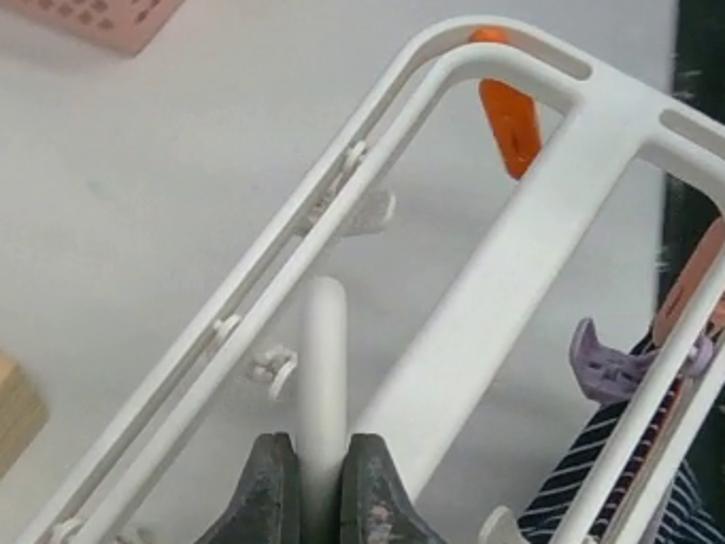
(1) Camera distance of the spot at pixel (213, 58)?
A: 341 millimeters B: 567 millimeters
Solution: B
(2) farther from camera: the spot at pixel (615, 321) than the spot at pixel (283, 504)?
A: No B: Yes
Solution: B
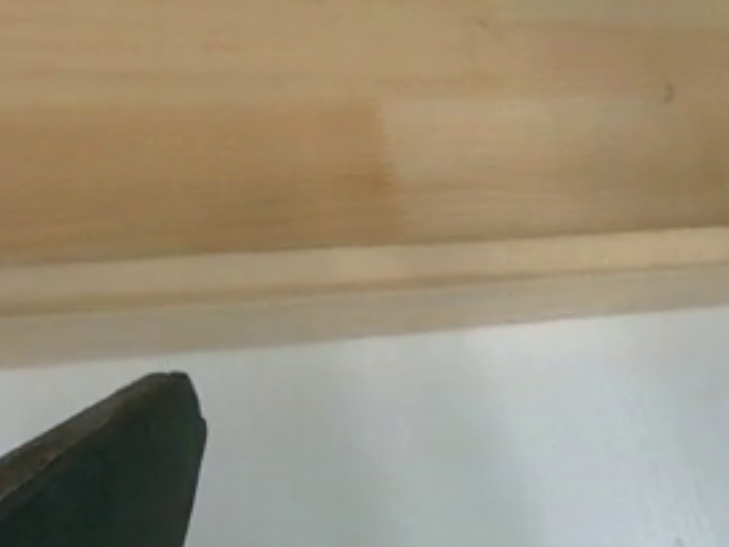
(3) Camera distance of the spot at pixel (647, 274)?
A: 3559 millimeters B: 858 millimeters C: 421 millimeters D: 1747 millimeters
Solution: C
